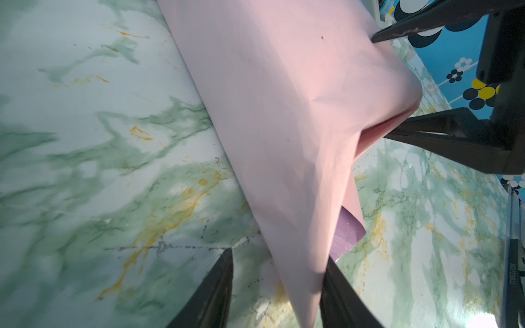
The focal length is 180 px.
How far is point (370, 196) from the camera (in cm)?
19.4
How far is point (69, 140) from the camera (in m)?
0.09
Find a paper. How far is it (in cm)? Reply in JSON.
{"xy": [298, 84], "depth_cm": 7.4}
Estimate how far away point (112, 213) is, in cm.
9.2
